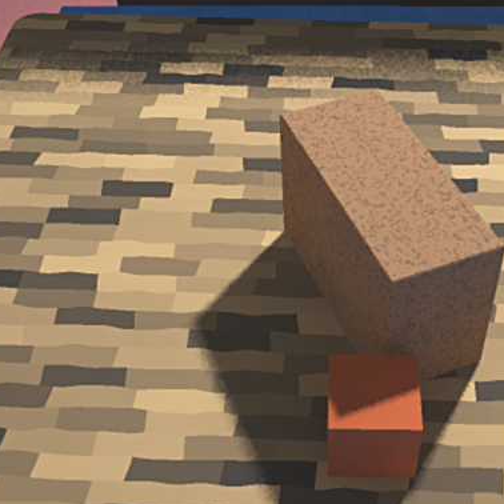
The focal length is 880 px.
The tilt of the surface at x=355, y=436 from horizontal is 90°.
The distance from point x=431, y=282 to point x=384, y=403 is 2.2 inches.
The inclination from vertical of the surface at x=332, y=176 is 89°.
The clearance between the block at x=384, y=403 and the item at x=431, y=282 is 0.2 inches.
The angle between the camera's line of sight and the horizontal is 44°.
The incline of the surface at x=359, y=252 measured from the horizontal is 90°.
